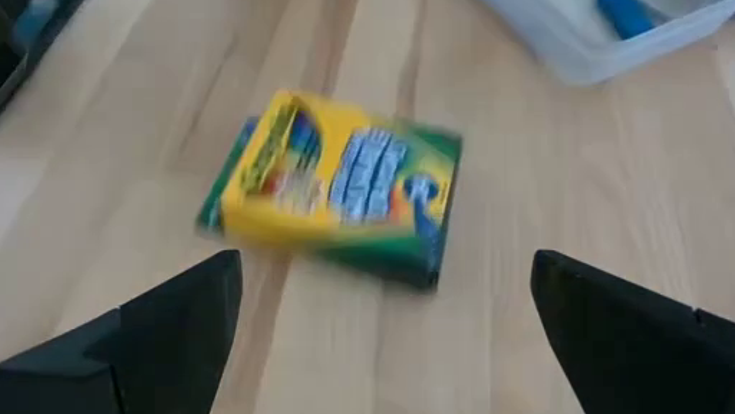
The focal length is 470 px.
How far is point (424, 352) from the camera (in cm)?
19.7
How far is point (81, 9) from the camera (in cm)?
30.9
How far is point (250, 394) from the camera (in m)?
0.187
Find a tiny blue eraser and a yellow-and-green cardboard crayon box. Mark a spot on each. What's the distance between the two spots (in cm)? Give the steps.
Tiny blue eraser: at (620, 6), depth ≈ 29.8 cm
Yellow-and-green cardboard crayon box: at (333, 187), depth ≈ 20.8 cm
Difference in the image plane ≈ 21.9 cm
Depth difference = 29.8 - 20.8 = 9.0 cm
Total distance = √(difference in the image plane² + depth difference²) = √(21.9² + 9.0²) = 23.7 cm
